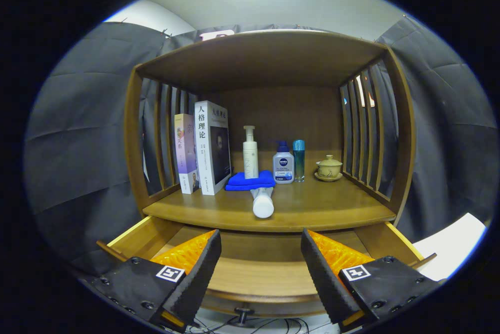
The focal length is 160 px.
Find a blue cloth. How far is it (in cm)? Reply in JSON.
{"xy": [238, 184], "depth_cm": 43.5}
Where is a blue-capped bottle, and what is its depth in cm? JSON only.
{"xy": [283, 158], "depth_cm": 45.9}
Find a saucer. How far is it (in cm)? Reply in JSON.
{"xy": [325, 179], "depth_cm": 46.4}
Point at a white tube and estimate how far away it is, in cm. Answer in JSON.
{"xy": [263, 203], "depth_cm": 27.5}
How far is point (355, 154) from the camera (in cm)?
43.7
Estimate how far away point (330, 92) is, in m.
0.500
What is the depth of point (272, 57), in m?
0.299
